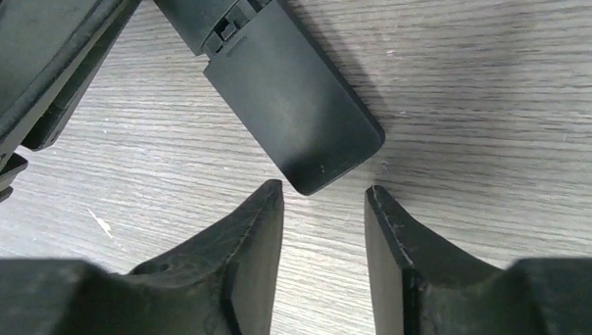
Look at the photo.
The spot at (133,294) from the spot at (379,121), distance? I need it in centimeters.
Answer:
10.5cm
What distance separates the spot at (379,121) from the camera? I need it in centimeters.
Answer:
13.6cm
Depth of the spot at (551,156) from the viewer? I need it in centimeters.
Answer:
11.0cm
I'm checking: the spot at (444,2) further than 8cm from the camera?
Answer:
Yep
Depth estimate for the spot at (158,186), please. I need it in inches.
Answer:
8.9in
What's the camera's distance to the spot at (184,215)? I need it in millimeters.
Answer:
224mm
